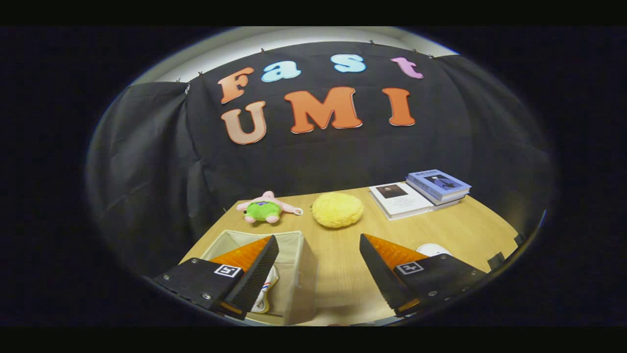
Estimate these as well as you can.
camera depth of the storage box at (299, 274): 16cm
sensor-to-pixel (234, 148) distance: 68cm
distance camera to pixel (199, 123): 59cm
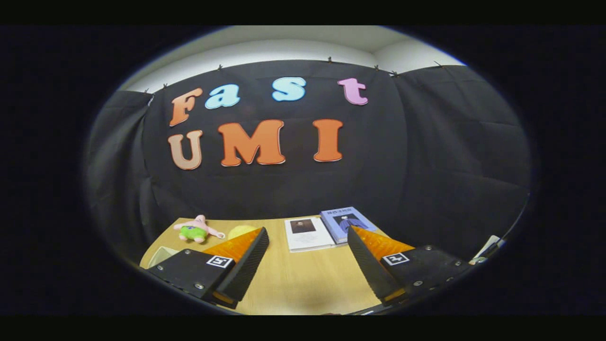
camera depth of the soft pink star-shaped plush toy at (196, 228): 43cm
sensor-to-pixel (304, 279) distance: 32cm
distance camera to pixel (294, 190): 72cm
